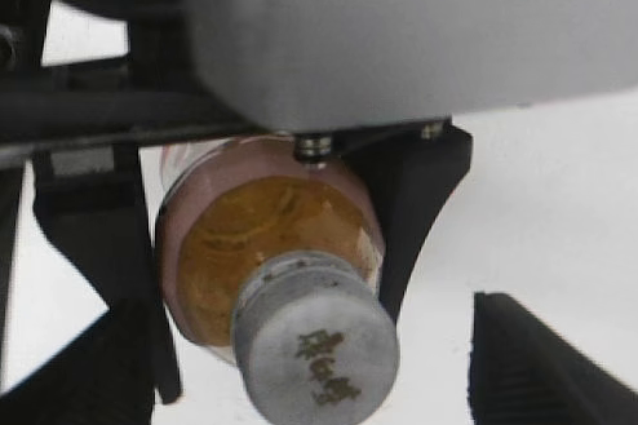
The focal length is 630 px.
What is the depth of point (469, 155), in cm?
17.1
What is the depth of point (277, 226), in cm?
14.2
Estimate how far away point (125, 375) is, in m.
0.101
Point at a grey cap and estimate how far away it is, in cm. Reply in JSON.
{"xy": [313, 333], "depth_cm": 11.2}
